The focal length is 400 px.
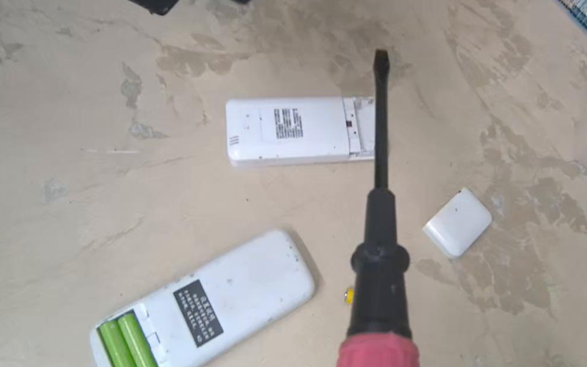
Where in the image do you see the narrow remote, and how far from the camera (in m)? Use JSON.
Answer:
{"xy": [236, 291], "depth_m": 0.272}

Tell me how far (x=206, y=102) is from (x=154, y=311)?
0.164 metres

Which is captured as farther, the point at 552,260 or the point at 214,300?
the point at 552,260

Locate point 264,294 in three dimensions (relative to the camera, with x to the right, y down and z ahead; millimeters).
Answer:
(-17, 70, 272)

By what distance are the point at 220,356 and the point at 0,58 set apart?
0.274 m

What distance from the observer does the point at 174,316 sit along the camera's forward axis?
0.872 ft

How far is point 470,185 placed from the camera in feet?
1.083

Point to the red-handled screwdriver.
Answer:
[375,291]

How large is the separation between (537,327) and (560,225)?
0.305 feet

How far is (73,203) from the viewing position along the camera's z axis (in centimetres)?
31.5

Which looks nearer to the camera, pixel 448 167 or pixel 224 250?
pixel 224 250

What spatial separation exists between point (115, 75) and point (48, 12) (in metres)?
0.079

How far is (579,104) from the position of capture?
14.72 inches

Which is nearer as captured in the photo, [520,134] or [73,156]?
[73,156]

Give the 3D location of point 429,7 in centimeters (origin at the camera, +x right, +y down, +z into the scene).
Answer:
(14.7, -17.5, 41.6)

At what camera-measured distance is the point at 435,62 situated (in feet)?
1.265

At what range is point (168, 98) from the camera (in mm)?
354

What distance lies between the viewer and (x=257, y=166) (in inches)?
12.99

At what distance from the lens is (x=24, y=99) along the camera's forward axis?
0.349m
